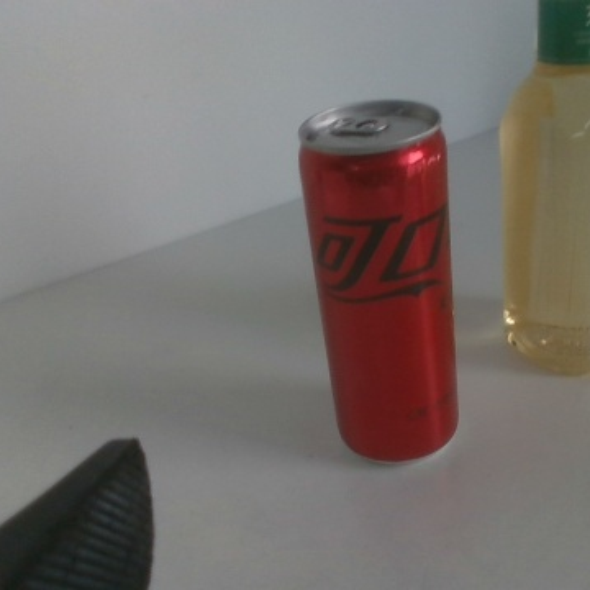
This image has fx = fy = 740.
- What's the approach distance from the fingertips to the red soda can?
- Approx. 164 millimetres.
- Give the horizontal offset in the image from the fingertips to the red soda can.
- About 7 millimetres to the right, I think.
